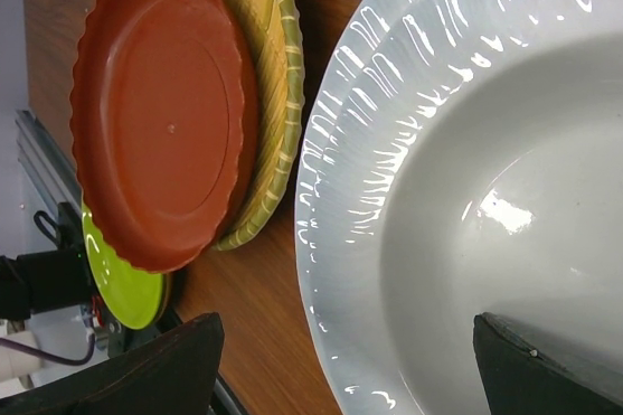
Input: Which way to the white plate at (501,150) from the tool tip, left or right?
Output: Right, I think.
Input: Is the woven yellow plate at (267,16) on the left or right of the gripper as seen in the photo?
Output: Left, as far as I can tell.
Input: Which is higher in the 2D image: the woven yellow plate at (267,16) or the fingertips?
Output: The woven yellow plate at (267,16) is higher in the 2D image.
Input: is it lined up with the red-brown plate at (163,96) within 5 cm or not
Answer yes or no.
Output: No
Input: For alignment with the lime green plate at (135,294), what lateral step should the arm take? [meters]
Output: 0.179 m to the left, approximately.
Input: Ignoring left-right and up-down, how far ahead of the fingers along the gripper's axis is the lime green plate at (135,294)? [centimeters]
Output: 13.7 cm from the fingertips.
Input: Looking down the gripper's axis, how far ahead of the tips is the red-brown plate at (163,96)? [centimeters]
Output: 17.2 cm in the pointing direction.
